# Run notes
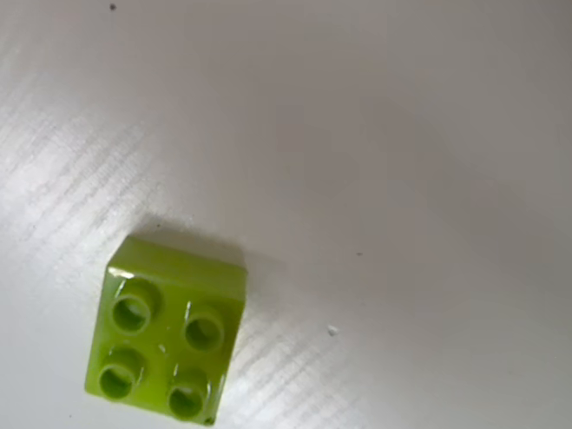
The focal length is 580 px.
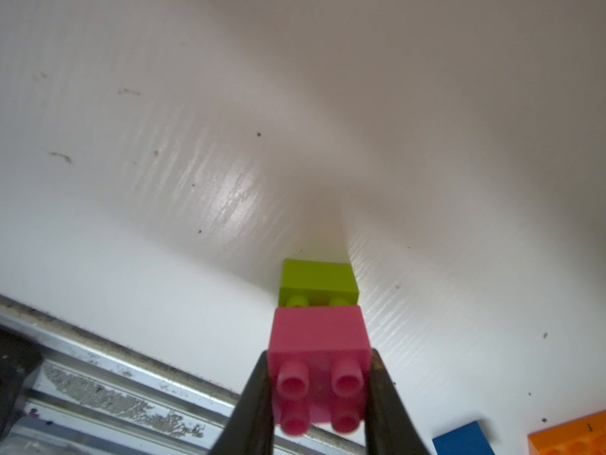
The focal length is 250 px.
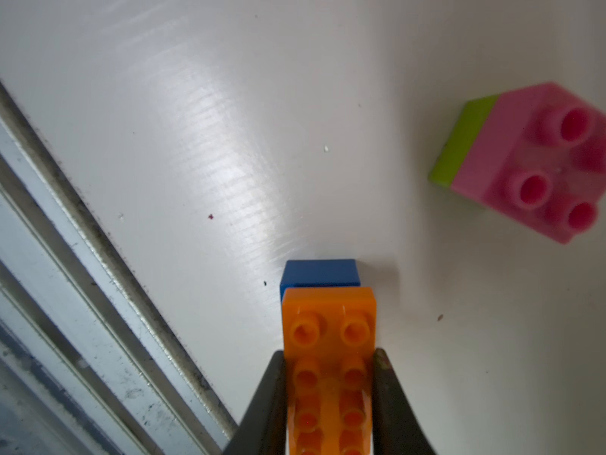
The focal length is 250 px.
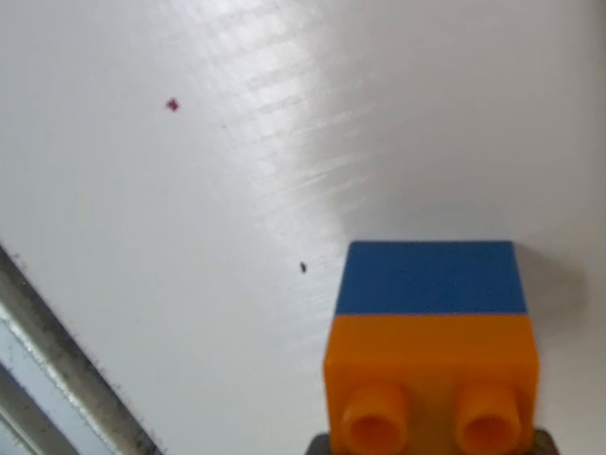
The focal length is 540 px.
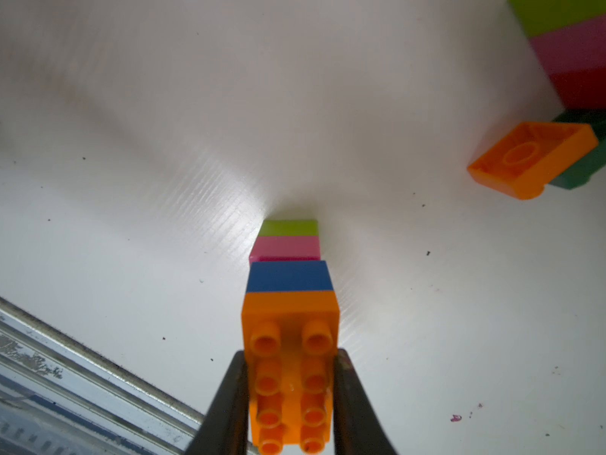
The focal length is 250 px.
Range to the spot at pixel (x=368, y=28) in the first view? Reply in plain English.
The depth at the spot at pixel (x=368, y=28) in the first view is 0.140 m.
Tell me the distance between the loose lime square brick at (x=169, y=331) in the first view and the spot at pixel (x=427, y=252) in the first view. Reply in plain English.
A straight line from the loose lime square brick at (x=169, y=331) in the first view to the spot at pixel (x=427, y=252) in the first view would be 0.066 m long.
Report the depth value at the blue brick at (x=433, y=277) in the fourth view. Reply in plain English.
The depth of the blue brick at (x=433, y=277) in the fourth view is 0.096 m.
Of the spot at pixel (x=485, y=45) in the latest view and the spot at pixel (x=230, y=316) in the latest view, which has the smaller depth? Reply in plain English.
The spot at pixel (x=485, y=45) in the latest view and the spot at pixel (x=230, y=316) in the latest view differ in depth, and the closer of them is the spot at pixel (x=485, y=45) in the latest view.
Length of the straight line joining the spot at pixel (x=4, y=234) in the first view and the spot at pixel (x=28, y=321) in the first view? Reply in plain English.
Measured point to point, the spot at pixel (x=4, y=234) in the first view and the spot at pixel (x=28, y=321) in the first view are 0.023 m apart.
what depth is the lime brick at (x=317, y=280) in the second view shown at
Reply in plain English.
Measured from the camera, the lime brick at (x=317, y=280) in the second view shown is 0.106 m away.
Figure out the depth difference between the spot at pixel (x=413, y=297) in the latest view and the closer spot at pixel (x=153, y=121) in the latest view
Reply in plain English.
Along the depth axis, the spot at pixel (x=413, y=297) in the latest view lies beyond the spot at pixel (x=153, y=121) in the latest view by 0.052 m.
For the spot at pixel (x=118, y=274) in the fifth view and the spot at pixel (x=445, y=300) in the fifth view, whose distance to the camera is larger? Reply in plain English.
Between the spot at pixel (x=118, y=274) in the fifth view and the spot at pixel (x=445, y=300) in the fifth view, the one lying at greater depth is the spot at pixel (x=445, y=300) in the fifth view.
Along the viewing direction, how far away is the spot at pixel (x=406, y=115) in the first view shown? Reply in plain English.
The distance between the lens and the spot at pixel (x=406, y=115) in the first view shown is 0.145 m.
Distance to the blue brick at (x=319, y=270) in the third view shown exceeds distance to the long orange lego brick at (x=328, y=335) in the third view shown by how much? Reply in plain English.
Taking the long orange lego brick at (x=328, y=335) in the third view shown as the reference, the blue brick at (x=319, y=270) in the third view shown is farther away by 0.025 m.
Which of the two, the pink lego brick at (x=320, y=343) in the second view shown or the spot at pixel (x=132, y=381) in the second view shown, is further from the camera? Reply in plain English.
Looking at the pink lego brick at (x=320, y=343) in the second view shown and the spot at pixel (x=132, y=381) in the second view shown, the one further back is the spot at pixel (x=132, y=381) in the second view shown.
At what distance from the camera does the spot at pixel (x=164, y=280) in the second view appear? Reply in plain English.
The spot at pixel (x=164, y=280) in the second view is at a depth of 0.120 m.
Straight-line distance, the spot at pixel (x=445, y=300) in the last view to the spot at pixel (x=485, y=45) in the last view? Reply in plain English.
The spot at pixel (x=485, y=45) in the last view lies at a distance from the spot at pixel (x=445, y=300) in the last view of about 0.137 m.
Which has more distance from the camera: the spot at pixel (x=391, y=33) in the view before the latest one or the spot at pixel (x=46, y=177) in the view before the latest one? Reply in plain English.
Comparing the spot at pixel (x=46, y=177) in the view before the latest one with the spot at pixel (x=391, y=33) in the view before the latest one, the object at greater depth is the spot at pixel (x=46, y=177) in the view before the latest one.
